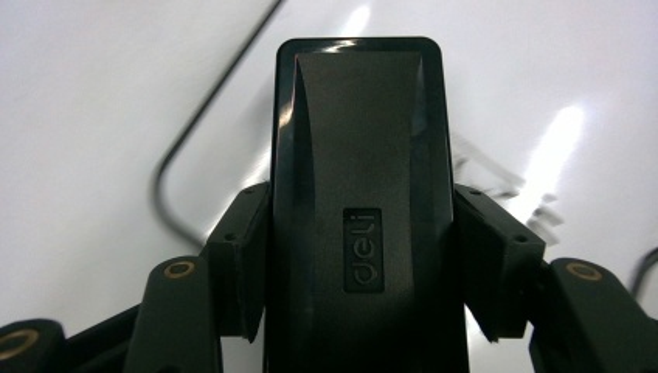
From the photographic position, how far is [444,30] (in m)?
0.133

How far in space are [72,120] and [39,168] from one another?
0.022 metres

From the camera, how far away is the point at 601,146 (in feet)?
0.393

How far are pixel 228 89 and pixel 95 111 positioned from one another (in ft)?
0.185

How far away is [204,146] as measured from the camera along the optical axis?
12.6 cm

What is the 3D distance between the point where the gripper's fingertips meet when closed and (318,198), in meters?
0.037

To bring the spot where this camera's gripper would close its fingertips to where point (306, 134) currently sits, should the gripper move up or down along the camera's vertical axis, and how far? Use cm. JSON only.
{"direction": "up", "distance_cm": 2.0}

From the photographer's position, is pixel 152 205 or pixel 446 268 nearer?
pixel 446 268

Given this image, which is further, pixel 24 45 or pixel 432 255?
pixel 24 45

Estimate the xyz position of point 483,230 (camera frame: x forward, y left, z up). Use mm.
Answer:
(69, -32, -9)

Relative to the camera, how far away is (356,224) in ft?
0.253

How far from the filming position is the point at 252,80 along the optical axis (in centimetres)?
13.1

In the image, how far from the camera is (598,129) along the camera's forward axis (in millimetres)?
121

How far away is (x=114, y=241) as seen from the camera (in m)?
0.122

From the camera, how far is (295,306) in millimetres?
73

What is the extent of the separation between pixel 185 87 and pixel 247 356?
0.339 feet

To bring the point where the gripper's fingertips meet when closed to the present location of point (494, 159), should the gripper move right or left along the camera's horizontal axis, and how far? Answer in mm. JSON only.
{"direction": "right", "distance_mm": 49}

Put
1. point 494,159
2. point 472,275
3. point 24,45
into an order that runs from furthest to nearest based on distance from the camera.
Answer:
1. point 24,45
2. point 494,159
3. point 472,275

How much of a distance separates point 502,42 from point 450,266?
0.101 meters

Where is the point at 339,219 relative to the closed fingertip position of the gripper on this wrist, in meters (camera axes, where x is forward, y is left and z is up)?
(-0.036, 0.007, 0.000)

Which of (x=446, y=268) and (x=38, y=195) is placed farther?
(x=38, y=195)

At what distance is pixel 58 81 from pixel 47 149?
1.18 inches

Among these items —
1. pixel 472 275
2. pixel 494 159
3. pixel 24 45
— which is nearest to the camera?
pixel 472 275

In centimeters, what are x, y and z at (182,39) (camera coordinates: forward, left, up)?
(14.1, 6.2, 6.2)

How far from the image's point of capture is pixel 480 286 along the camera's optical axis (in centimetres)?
7.0

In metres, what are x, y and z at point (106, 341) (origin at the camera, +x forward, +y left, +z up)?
(0.058, 0.038, -0.027)

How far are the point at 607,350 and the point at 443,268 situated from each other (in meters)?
0.033
